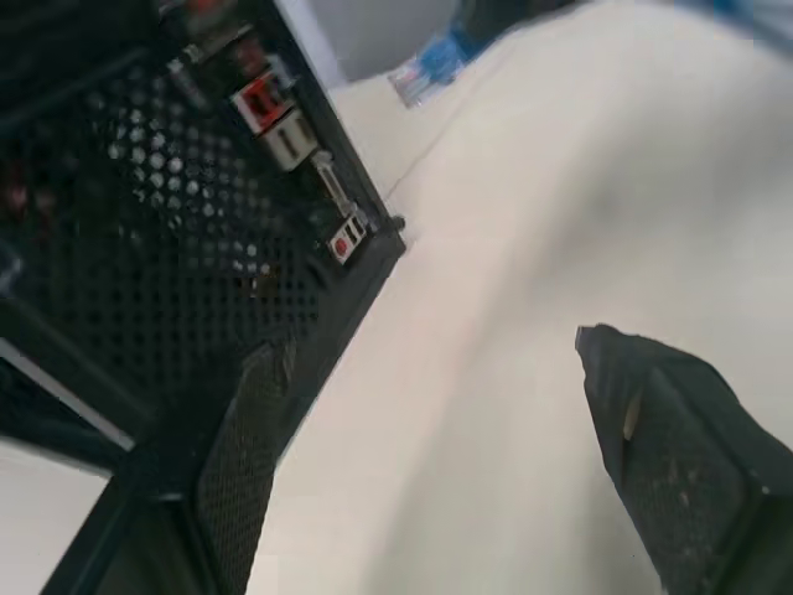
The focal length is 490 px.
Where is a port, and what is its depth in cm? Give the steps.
Position in the image: (290, 139)
Opposite edges: (276, 123), (306, 157)
Apparent span = sqrt((306 - 276)^2 + (157 - 123)^2) = 45 px
Actual span ≈ 2.2 cm
Depth = focal length * actual span / apparent span = 490 * 2.2 / 45 = 24.0 cm
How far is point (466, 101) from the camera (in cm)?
45.6
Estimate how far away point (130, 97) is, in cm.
17.4
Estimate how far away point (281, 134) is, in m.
0.235
